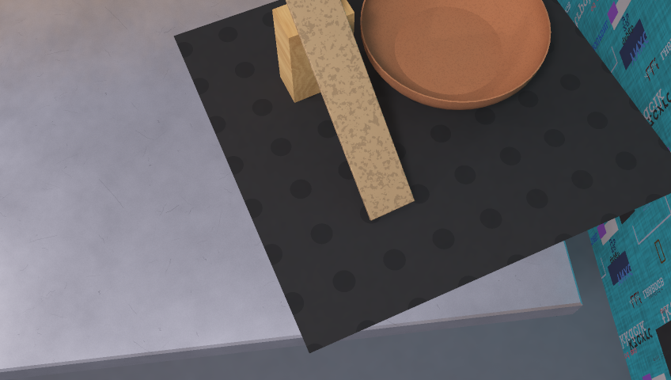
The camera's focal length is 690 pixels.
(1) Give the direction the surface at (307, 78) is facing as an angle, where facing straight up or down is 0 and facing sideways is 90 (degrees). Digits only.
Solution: 90
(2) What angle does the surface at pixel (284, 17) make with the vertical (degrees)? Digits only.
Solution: 90
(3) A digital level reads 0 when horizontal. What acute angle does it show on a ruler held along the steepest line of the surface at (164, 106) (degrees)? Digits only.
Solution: 0
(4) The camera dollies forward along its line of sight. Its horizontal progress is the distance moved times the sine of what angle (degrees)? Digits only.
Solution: 26
